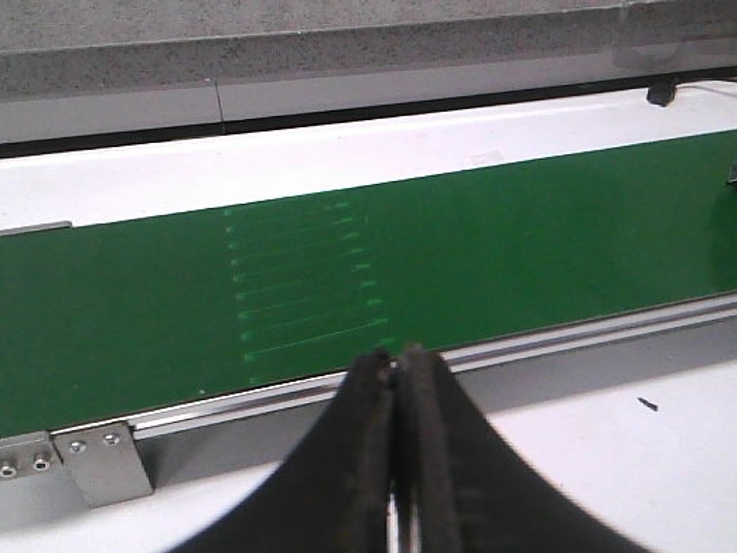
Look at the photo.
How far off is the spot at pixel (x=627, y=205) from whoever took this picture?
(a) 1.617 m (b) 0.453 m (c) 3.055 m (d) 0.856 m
b

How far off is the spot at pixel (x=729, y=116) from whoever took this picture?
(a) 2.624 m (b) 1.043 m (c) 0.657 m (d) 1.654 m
c

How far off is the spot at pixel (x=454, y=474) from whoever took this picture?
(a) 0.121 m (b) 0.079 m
b

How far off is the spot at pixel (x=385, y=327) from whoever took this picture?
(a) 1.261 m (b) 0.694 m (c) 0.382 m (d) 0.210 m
c

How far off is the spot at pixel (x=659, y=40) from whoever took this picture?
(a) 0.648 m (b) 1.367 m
a

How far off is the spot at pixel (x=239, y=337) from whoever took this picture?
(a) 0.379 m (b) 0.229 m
a

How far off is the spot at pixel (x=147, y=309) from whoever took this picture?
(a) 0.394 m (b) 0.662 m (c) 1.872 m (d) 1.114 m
a

